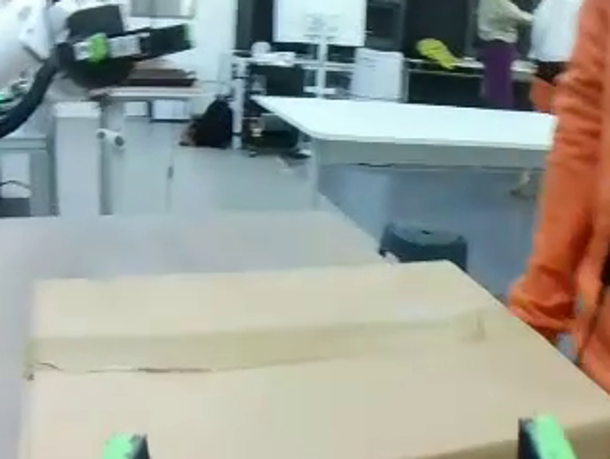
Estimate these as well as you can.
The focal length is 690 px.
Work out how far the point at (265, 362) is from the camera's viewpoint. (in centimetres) 41.2 cm
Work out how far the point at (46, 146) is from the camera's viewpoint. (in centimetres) 212.4 cm
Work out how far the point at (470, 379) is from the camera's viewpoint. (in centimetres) 41.0 cm
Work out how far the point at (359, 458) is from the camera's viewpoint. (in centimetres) 33.2 cm
